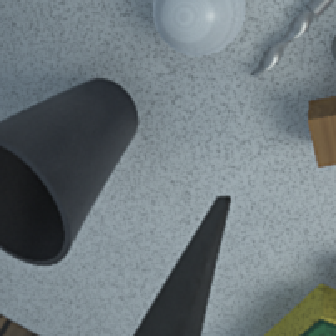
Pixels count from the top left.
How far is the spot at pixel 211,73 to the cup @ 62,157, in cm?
9.4
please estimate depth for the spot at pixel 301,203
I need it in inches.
9.1
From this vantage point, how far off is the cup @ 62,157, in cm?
16.3
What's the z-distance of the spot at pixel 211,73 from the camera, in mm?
209
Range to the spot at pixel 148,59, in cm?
21.8
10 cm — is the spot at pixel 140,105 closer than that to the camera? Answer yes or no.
no
